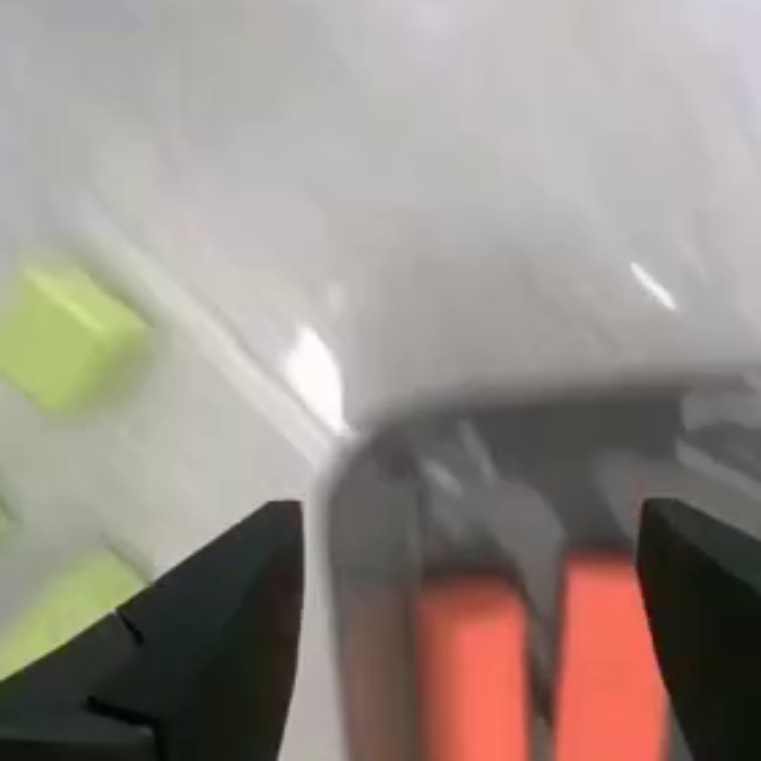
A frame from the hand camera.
- how wide would u say the yellow-green brick @ (69, 337) is
Tell me briefly.
- I'd say 0.035 m.
- Distance of the yellow-green brick @ (69, 337) from the lens? Tell me briefly.
- The camera is 0.235 m from the yellow-green brick @ (69, 337).
